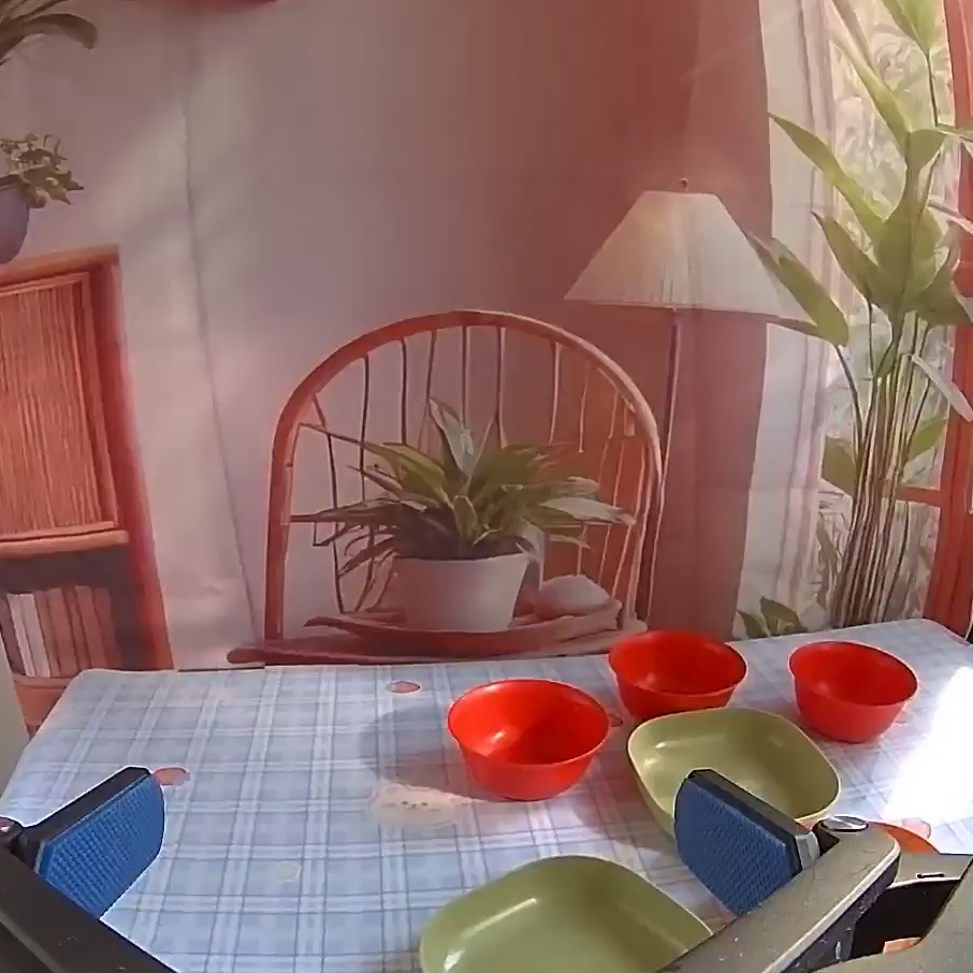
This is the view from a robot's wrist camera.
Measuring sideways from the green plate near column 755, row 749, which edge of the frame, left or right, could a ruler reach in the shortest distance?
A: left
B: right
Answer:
B
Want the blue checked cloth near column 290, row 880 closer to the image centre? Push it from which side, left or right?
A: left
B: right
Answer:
A
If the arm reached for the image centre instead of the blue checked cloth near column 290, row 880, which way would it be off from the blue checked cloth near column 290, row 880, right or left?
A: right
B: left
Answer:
A
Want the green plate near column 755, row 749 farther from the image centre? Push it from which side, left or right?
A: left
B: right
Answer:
A
